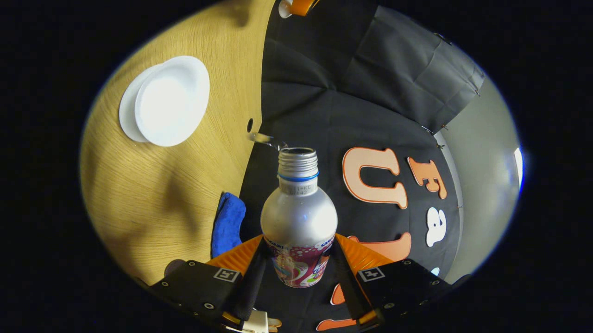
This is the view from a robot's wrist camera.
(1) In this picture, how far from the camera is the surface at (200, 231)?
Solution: 266 mm.
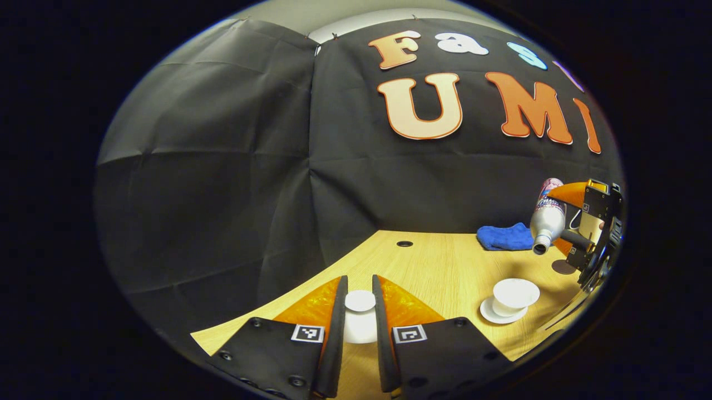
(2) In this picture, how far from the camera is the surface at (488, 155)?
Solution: 485 mm.
